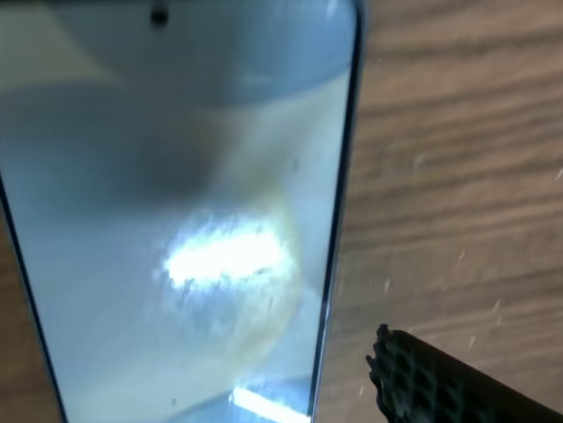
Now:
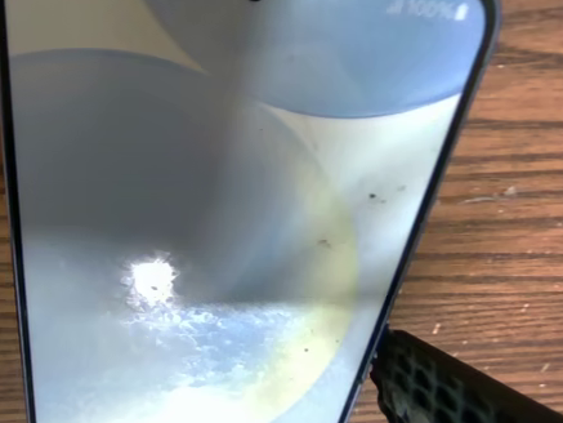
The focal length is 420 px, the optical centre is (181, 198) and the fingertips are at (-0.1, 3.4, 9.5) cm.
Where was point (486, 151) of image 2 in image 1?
[387, 130]
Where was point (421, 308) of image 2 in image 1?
[369, 269]
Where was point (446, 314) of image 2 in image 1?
[392, 272]
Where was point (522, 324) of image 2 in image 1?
[464, 271]
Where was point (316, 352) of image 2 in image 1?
[280, 302]
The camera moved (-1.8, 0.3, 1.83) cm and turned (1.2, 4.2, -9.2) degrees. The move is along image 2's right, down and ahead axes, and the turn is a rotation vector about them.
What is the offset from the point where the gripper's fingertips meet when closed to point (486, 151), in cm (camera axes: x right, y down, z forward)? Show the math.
In image 1: (387, 130)
Lens distortion: small
Without the rotation = (387, 130) rotated by (-1.2, -4.2, 9.2) degrees = (357, 171)
Disparity in x = 357 - 486 = -129 px
Pixels from centre = 357 - 181 = 176 px
Depth = (focal length * move right - pixels from centre * move ahead) / disparity = (420 * (-1.8) - 176 * 1.83) / (-129) = (-756 - 322.08) / (-129) = -1078.08 / (-129) = 8.4 cm
Right of the camera = (x - centre x) * depth / focal length = (486 - 181) * 8.4 / 420 = 6.1 cm
Down from the camera = (y - centre y) * depth / focal length = (151 - 198) * 8.4 / 420 = -0.9 cm
From the fingertips = (right, down, depth) - fingertips = (6.1, -0.9, 8.4) - (-0.1, 3.4, 9.5) = (6.2, -4.3, -1.1) cm
Between the fingers? no
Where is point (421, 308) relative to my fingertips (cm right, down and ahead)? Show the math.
In image 1: (369, 269)
Lens distortion: small
Without the rotation = (369, 269) rotated by (-1.2, -4.2, 9.2) degrees = (320, 302)
Disparity in x = 320 - 421 = -101 px
Pixels from centre = 320 - 181 = 139 px
Depth = (focal length * move right - pixels from centre * move ahead) / disparity = (420 * (-1.8) - 139 * 1.83) / (-101) = (-756 - 254.37) / (-101) = -1010.37 / (-101) = 10.0 cm
Right of the camera = (x - centre x) * depth / focal length = (421 - 181) * 10.0 / 420 = 5.7 cm
Down from the camera = (y - centre y) * depth / focal length = (308 - 198) * 10.0 / 420 = 2.6 cm
From the fingertips = (right, down, depth) - fingertips = (5.7, 2.6, 10.0) - (-0.1, 3.4, 9.5) = (5.8, -0.8, 0.5) cm
Between the fingers? no
